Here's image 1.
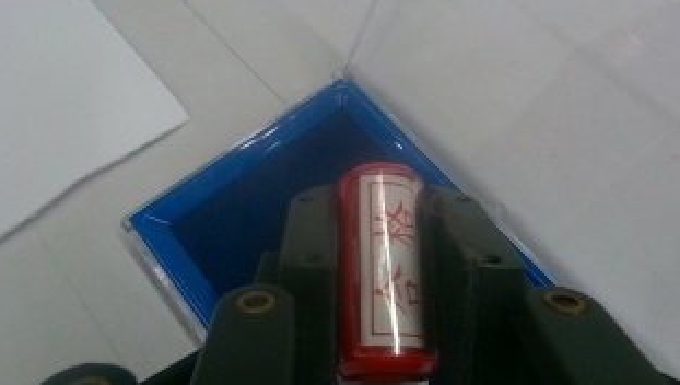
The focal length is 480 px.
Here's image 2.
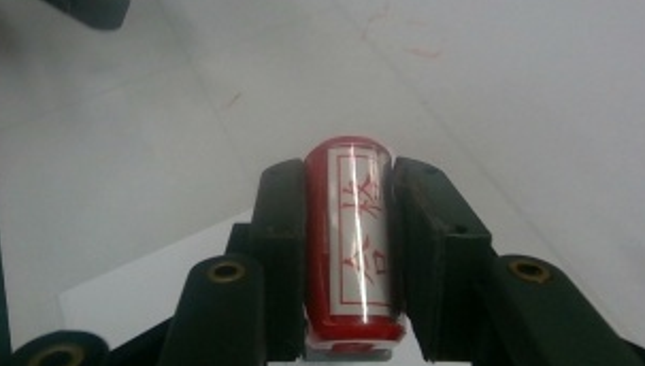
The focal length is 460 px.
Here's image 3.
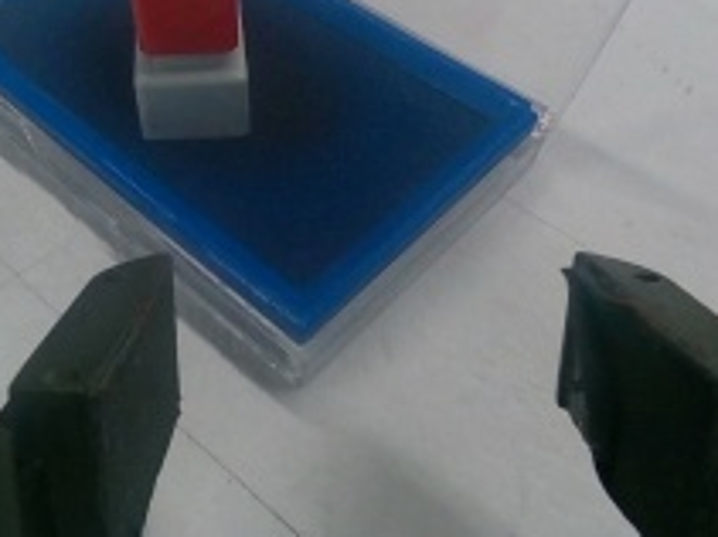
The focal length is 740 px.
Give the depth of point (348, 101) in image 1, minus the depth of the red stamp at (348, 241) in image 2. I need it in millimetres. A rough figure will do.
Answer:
67
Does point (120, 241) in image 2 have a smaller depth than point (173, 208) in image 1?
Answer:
No.
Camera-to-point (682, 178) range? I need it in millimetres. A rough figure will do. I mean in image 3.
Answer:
191
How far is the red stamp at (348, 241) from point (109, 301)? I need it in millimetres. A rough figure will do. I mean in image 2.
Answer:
127
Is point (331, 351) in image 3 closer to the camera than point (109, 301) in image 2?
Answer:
Yes.
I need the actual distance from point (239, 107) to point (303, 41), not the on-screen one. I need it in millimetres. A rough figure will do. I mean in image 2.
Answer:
56
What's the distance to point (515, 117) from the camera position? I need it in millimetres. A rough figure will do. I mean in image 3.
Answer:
172
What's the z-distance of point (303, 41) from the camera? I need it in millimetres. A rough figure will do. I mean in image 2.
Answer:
252
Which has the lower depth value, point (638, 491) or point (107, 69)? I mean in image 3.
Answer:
point (638, 491)
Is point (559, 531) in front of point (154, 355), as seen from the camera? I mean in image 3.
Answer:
No.
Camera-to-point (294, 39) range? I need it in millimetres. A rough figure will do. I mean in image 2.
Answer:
253
